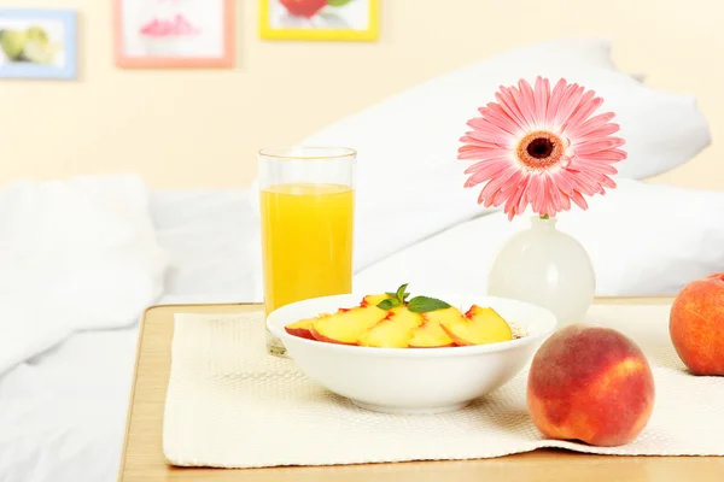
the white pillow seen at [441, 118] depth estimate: 184 cm
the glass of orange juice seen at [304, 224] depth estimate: 120 cm
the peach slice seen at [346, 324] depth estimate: 106 cm
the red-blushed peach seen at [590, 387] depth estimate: 98 cm
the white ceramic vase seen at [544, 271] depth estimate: 124 cm
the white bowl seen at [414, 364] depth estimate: 102 cm
